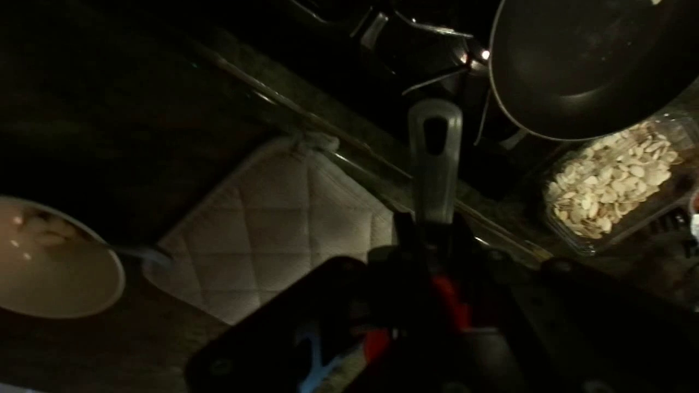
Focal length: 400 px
[request] For this image, determine the depth of the surface at 53,364.
[reply] 44.5 cm
[request] Looking at this photo, what's the depth of the surface at 211,104?
[reply] 27.3 cm
[request] I want to know how far the surface at 43,72 is from the camera.
[reply] 25.5 cm
[request] What is the depth value of the surface at 251,126?
[reply] 28.4 cm
[request] depth from camera for the surface at 112,245
[reply] 32.9 cm
